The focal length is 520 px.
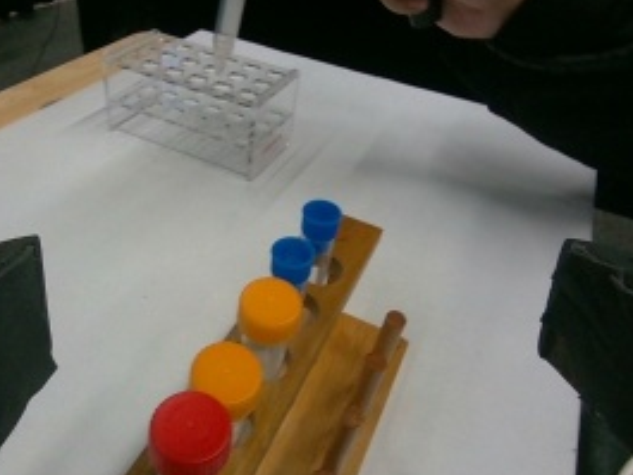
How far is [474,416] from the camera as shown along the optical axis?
299 mm

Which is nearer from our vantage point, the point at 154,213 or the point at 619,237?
the point at 154,213

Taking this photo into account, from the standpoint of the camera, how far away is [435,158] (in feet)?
1.677

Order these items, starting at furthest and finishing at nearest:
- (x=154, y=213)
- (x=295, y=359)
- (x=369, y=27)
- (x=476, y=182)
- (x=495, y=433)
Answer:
(x=369, y=27)
(x=476, y=182)
(x=154, y=213)
(x=495, y=433)
(x=295, y=359)

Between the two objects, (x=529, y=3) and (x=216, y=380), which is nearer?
(x=216, y=380)

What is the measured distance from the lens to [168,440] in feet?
0.395

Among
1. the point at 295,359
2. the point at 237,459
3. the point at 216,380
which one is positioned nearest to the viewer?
the point at 216,380

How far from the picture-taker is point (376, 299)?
0.355 metres

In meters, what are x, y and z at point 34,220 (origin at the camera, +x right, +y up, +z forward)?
(-0.210, 0.012, 0.361)

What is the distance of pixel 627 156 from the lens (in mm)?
397

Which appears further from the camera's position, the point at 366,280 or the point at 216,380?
the point at 366,280

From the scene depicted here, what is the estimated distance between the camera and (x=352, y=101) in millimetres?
586

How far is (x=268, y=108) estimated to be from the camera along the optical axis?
18.53 inches

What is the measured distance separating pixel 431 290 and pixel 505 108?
0.154 metres

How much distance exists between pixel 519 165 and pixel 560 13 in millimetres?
200

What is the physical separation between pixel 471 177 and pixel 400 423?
0.276m

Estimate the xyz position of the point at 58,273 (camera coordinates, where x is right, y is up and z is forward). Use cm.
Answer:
(-17.2, -2.4, 32.6)

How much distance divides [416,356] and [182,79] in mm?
280

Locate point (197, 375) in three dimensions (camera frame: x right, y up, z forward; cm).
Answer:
(-3.4, -3.9, 14.2)

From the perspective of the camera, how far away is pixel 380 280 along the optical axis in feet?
1.217

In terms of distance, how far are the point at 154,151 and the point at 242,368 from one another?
0.352 meters

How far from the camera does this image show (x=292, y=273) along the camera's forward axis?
0.191 metres

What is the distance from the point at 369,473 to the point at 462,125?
412mm
